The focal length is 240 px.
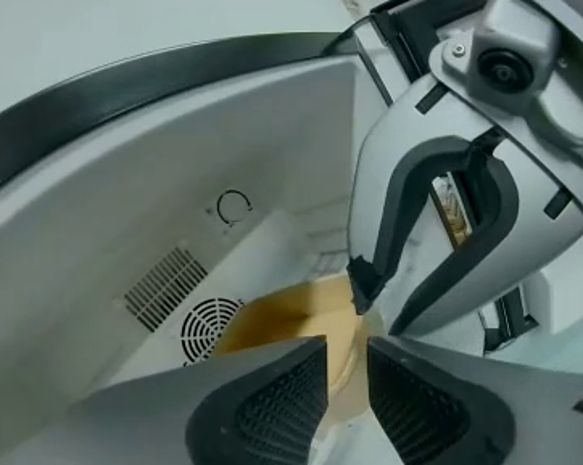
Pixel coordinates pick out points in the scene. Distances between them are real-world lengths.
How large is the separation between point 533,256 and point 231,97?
0.15 m

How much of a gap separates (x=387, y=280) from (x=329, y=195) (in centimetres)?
17.1

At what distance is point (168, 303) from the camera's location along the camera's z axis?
0.25m

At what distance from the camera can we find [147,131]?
0.239 feet

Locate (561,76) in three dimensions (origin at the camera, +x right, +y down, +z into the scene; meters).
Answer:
(0.101, -0.061, 0.046)

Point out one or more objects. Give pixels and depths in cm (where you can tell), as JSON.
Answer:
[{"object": "round vent", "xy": [208, 324], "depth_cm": 26.1}, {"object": "dark door seal", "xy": [74, 123]}]

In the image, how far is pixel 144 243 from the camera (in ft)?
0.79

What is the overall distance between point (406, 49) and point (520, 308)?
1.128 ft

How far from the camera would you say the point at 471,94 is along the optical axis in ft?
0.26

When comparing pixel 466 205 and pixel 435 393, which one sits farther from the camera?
pixel 466 205

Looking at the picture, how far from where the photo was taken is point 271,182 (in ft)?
1.03

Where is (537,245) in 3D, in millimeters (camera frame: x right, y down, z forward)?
(105, 8, 72)

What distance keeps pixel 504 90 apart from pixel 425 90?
1.52 inches

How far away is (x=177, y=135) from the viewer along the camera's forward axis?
9.1 cm

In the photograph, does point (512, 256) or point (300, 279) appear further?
point (300, 279)

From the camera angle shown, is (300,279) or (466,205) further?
(300,279)

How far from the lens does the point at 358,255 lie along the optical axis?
0.406ft

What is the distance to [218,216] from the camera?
29.9cm
